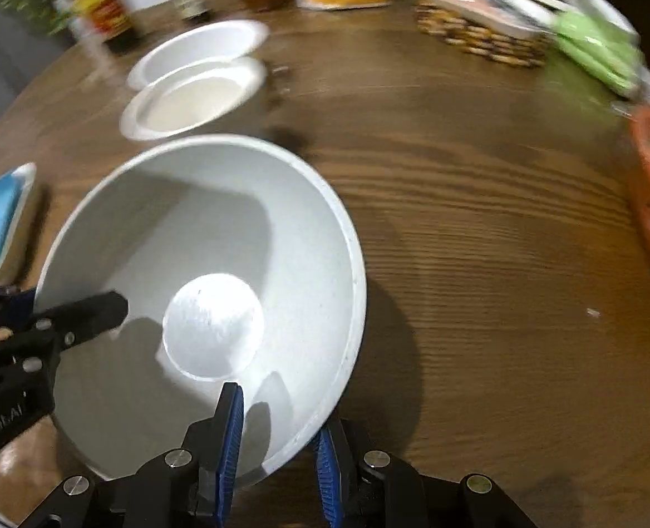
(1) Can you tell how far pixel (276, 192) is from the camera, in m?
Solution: 0.132 meters
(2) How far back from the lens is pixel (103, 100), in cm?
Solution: 31.1 centimeters
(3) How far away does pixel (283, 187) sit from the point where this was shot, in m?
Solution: 0.128 meters
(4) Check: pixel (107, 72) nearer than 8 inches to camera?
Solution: no
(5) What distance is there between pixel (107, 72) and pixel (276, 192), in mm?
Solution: 432 millimeters
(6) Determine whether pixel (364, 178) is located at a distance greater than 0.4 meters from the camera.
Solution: no
